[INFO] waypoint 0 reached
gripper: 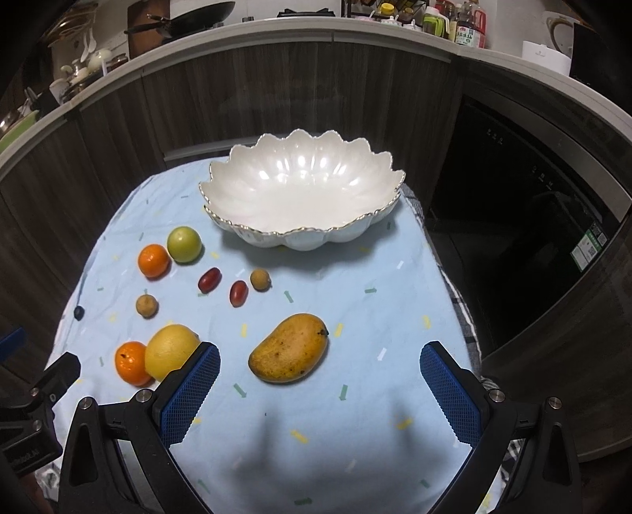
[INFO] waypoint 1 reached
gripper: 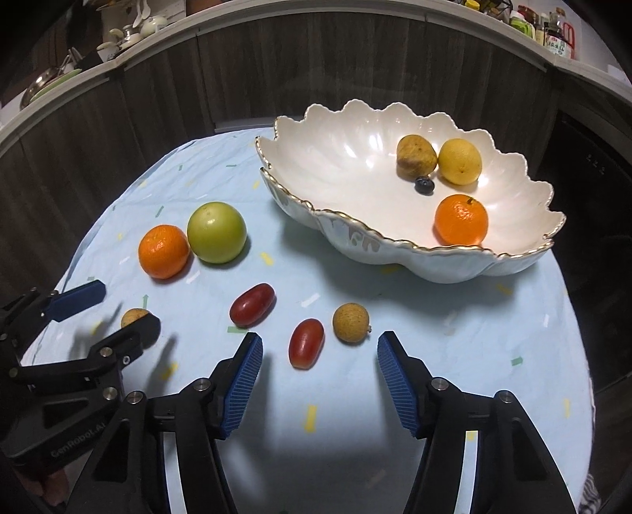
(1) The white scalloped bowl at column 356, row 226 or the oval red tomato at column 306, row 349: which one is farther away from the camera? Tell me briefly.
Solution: Looks like the oval red tomato.
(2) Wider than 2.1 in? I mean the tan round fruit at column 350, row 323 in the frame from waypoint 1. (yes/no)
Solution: No
